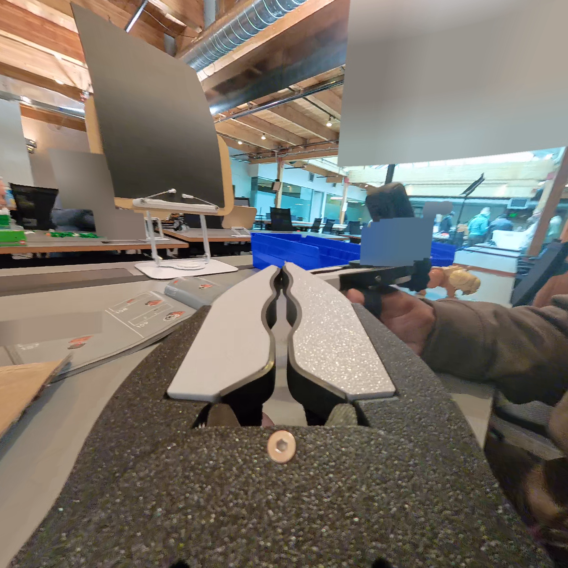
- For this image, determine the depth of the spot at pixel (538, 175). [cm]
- 462.6cm
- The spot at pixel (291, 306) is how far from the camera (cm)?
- 10.0cm
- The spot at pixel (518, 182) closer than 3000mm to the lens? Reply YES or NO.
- NO
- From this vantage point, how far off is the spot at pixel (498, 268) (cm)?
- 152.7cm
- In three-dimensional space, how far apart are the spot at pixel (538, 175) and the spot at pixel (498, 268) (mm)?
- 5126mm
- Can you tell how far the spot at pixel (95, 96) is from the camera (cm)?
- 49.8cm
